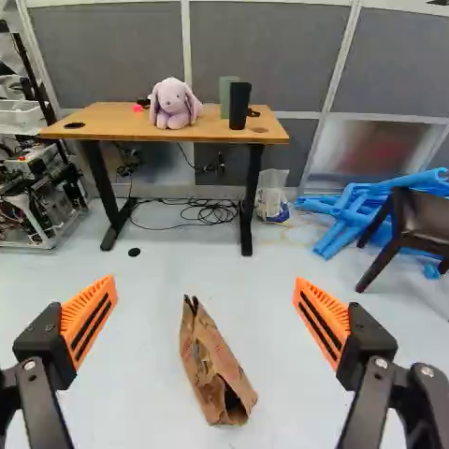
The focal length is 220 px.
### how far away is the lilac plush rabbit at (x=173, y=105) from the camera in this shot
approx. 89.5 cm

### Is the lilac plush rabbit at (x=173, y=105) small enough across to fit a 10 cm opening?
no

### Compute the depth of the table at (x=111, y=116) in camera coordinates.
approx. 110.9 cm

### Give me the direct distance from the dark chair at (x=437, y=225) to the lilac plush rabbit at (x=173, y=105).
approx. 118.5 cm

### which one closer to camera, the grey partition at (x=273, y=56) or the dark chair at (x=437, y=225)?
the dark chair

